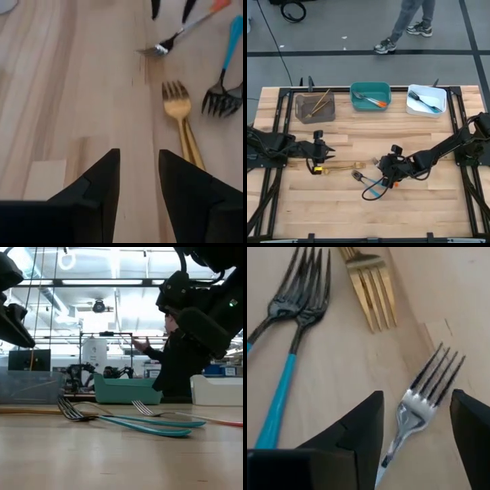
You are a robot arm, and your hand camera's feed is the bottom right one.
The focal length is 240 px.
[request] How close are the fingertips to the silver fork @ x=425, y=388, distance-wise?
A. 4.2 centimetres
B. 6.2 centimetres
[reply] A
